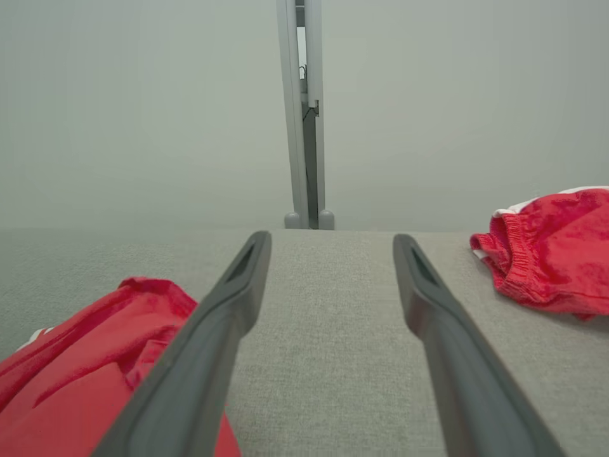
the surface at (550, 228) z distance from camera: 29.7 cm
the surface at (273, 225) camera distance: 79.7 cm
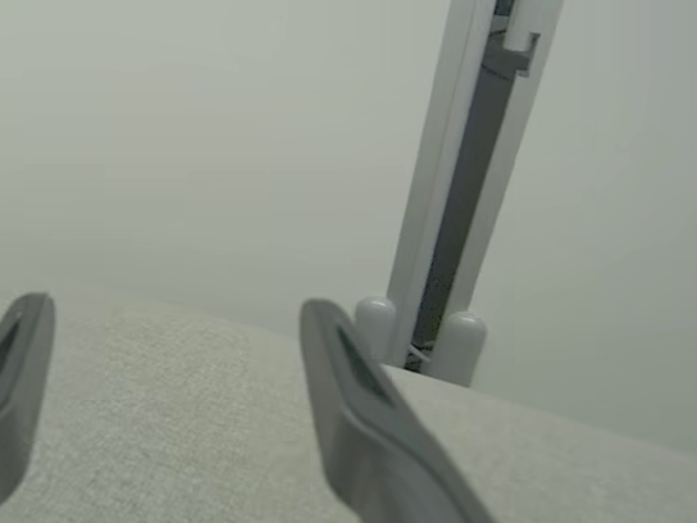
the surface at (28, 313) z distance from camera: 9.0 cm
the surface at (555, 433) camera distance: 32.7 cm
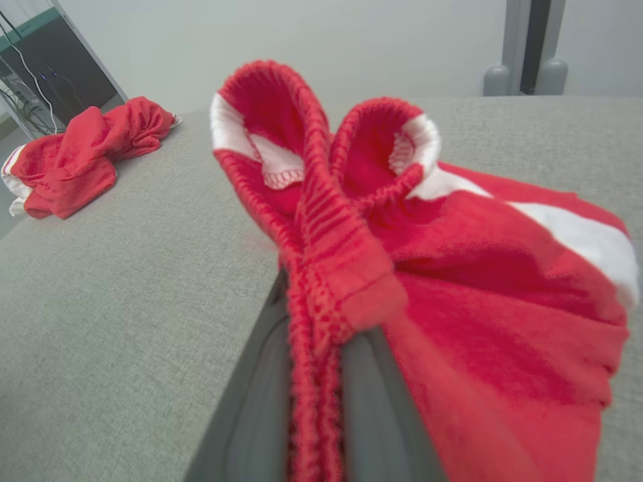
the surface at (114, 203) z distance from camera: 35.9 cm
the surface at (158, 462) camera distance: 17.1 cm
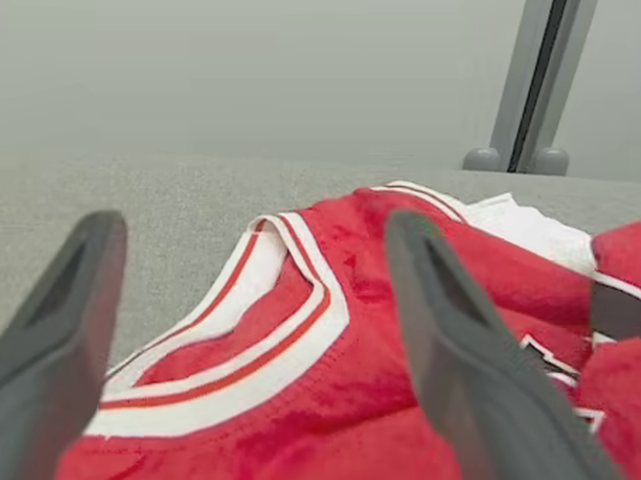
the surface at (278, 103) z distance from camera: 74.1 cm
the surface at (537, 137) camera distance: 80.7 cm
